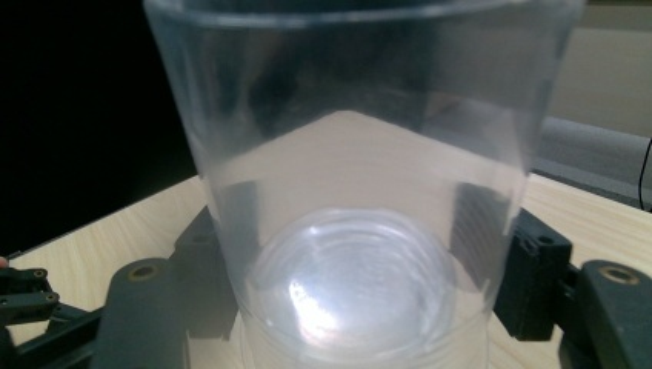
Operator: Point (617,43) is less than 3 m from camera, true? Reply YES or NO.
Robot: YES
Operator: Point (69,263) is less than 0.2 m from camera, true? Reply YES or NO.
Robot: NO
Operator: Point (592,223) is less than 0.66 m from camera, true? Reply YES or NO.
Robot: YES
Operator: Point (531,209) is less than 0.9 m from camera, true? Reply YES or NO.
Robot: YES
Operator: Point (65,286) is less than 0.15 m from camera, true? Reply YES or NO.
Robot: NO
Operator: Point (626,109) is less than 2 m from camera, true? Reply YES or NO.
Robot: YES
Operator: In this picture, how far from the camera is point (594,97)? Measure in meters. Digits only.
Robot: 1.294
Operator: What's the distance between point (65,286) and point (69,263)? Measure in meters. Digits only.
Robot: 0.036
